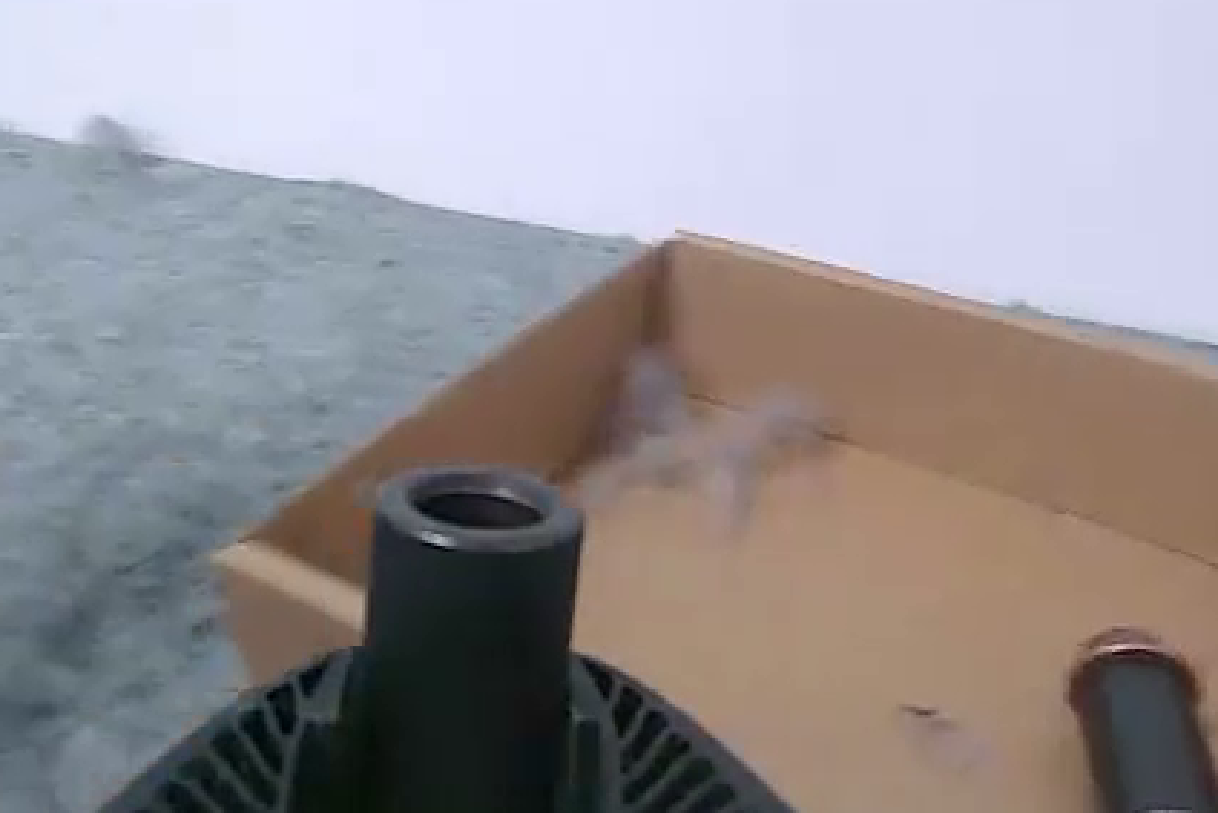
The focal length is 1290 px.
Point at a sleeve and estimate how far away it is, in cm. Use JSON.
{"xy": [472, 593], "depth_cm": 10.8}
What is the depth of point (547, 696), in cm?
11.5
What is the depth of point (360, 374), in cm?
34.3
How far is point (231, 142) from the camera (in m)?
0.491
